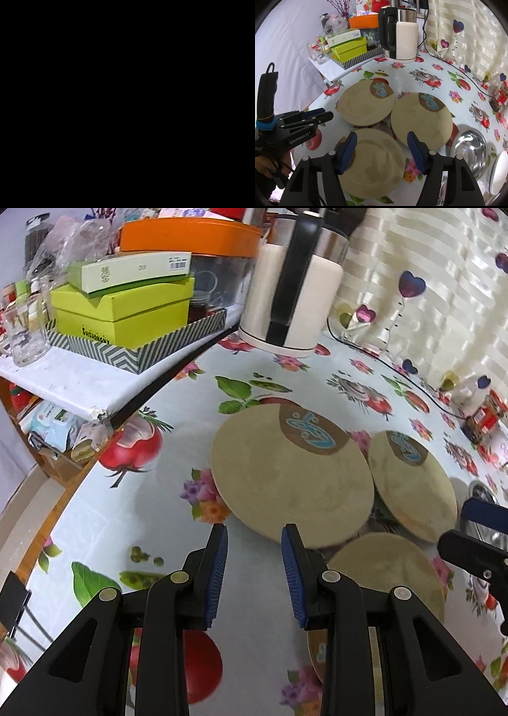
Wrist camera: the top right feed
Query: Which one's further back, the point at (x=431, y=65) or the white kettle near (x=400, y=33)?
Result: the point at (x=431, y=65)
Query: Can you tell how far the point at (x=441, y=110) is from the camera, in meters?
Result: 0.209 meters
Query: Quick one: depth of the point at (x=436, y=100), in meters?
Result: 0.224 meters
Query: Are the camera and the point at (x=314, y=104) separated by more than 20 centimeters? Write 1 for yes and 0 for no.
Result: 1
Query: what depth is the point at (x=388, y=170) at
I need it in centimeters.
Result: 15.7 centimeters
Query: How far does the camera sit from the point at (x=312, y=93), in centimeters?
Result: 91.7 centimeters
